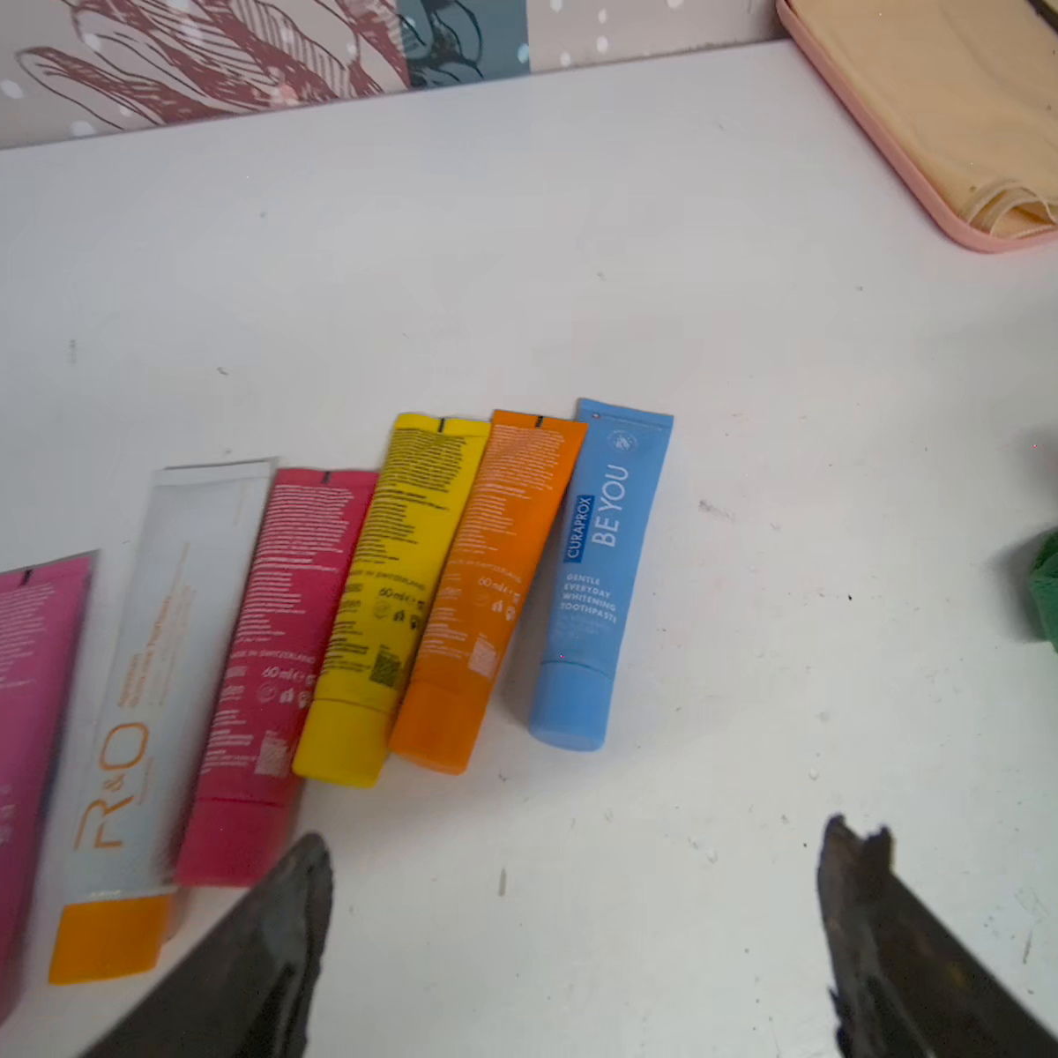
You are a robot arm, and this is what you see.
Moving the yellow tube at (x=433, y=457) toward the blue toothpaste tube at (x=614, y=479): is that a move to the left or to the right in this view? right
Is the orange tube at (x=532, y=446) narrow enough for fingers limited to a 20 mm opening? no
Is the yellow tube at (x=433, y=457) over 10 mm across? yes
Is the blue toothpaste tube at (x=614, y=479) more than 20 mm wide? yes
